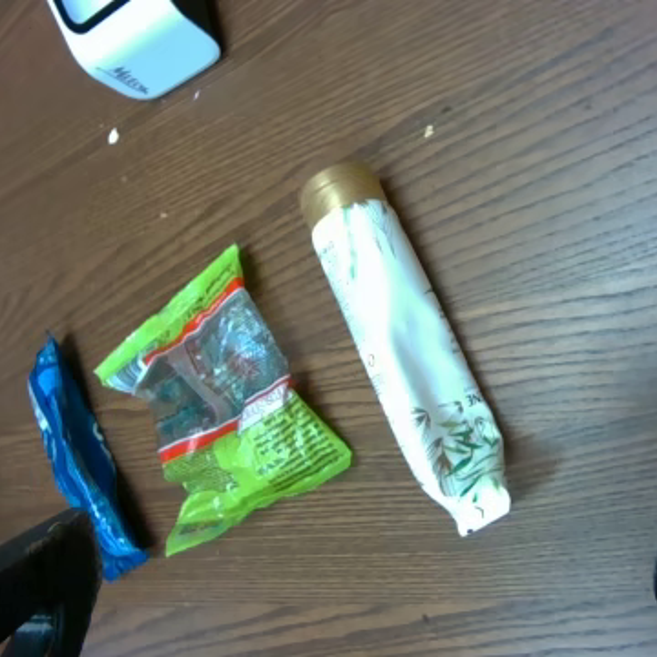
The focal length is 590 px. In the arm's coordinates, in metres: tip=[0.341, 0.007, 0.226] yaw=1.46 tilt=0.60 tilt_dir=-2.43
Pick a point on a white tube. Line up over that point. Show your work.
White tube: pixel (435, 404)
Going straight down, the gripper lands at: (581, 380)
Error right in the picture ~ -0.065 m
Error up in the picture ~ -0.011 m
Picture right, in the arm's axes = (cos(yaw), sin(yaw)) = (cos(1.46), sin(1.46)) = (0.111, 0.994)
Picture up, in the arm's axes = (-sin(yaw), cos(yaw)) = (-0.994, 0.111)
Move = error right * picture right + error up * picture up = -0.065 * (0.111, 0.994) + (-0.011) * (-0.994, 0.111) = (0.004, -0.066) m
Target = tip + move = (0.341, 0.007) + (0.004, -0.066) = (0.345, -0.059) m
Distance to move = sqrt(0.004**2 + (-0.066)**2) = 0.066 m
Already lined up (within 0.02 m)? 0.066 >= 0.02, so no
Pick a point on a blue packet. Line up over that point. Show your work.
Blue packet: pixel (77, 455)
Going straight down, the gripper lands at: (581, 380)
Error right in the picture ~ -0.364 m
Error up in the picture ~ -0.078 m
Picture right, in the arm's axes = (cos(yaw), sin(yaw)) = (cos(1.46), sin(1.46)) = (0.111, 0.994)
Picture up, in the arm's axes = (-sin(yaw), cos(yaw)) = (-0.994, 0.111)
Move = error right * picture right + error up * picture up = -0.364 * (0.111, 0.994) + (-0.078) * (-0.994, 0.111) = (0.037, -0.370) m
Target = tip + move = (0.341, 0.007) + (0.037, -0.370) = (0.378, -0.363) m
Distance to move = sqrt(0.037**2 + (-0.370)**2) = 0.372 m
Already lined up (within 0.02 m)? 0.372 >= 0.02, so no
